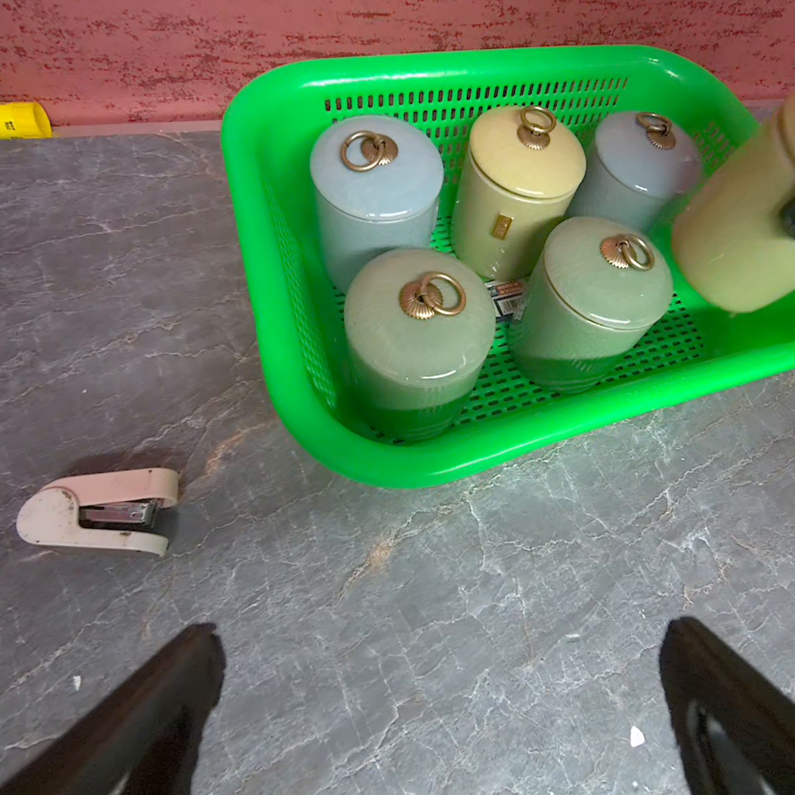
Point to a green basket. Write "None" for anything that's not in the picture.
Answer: 246,245
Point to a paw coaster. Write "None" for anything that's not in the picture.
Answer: None
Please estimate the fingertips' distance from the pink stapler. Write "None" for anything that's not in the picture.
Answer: about 22.8 cm
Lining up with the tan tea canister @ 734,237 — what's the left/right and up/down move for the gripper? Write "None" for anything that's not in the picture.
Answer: right: 16.0 cm, then up: 4.1 cm
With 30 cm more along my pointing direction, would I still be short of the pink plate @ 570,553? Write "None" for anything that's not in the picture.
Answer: None
